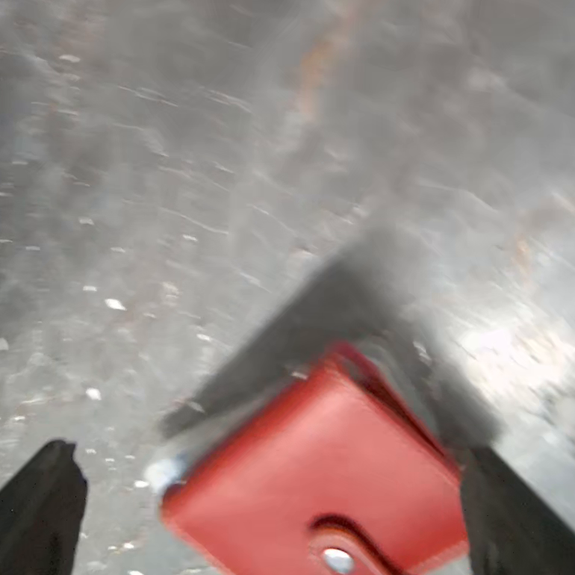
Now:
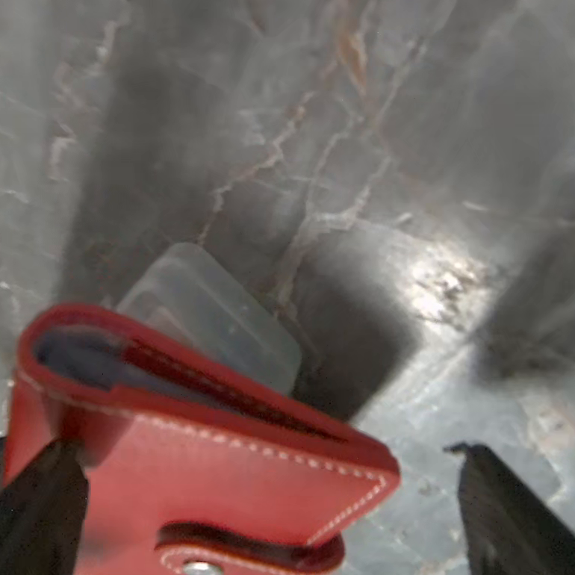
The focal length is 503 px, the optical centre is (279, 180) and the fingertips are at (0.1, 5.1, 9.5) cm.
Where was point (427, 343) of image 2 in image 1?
[526, 429]
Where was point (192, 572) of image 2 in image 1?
[334, 559]
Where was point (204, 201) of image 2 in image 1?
[397, 311]
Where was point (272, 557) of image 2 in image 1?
[387, 568]
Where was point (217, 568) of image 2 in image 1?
[353, 561]
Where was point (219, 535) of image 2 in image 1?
[359, 534]
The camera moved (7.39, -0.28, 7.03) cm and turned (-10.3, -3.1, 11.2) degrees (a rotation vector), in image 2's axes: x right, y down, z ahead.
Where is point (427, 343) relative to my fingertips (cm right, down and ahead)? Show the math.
Match in image 1: (526, 429)
Lens distortion: small
Without the rotation = (526, 429) rotated by (10.3, 3.1, -11.2) degrees = (578, 279)
Shift in x = 578 - 427 = 151 px
Pixels from centre = 578 - 279 = 299 px
Depth = (focal length * move right - pixels from centre * move ahead) / shift = (503 * 7.39 - 299 * 7.03) / 151 = (3717.17 - 2101.97) / 151 = 1615.2 / 151 = 10.7 cm
Right of the camera: about 3.2 cm
Down from the camera: about 3.3 cm
From the fingertips = (right, down, depth) - fingertips = (3.2, 3.3, 10.7) - (0.1, 5.1, 9.5) = (3.1, -1.8, 1.2) cm
Would the fingertips close on that exact spot? no
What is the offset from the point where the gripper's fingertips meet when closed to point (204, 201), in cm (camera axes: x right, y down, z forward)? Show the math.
Match in image 1: (397, 311)
Lens distortion: small
Without the rotation = (397, 311) rotated by (10.3, 3.1, -11.2) degrees = (437, 192)
Shift in x = 437 - 204 = 233 px
Pixels from centre = 437 - 279 = 158 px
Depth = (focal length * move right - pixels from centre * move ahead) / shift = (503 * 7.39 - 158 * 7.03) / 233 = (3717.17 - 1110.74) / 233 = 2606.43 / 233 = 11.2 cm
Right of the camera = (x - centre x) * depth / focal length = (204 - 279) * 11.2 / 503 = -1.7 cm
Down from the camera = (y - centre y) * depth / focal length = (201 - 180) * 11.2 / 503 = 0.5 cm
From the fingertips = (right, down, depth) - fingertips = (-1.7, 0.5, 11.2) - (0.1, 5.1, 9.5) = (-1.8, -4.6, 1.7) cm
Would the fingertips close on that exact spot? no
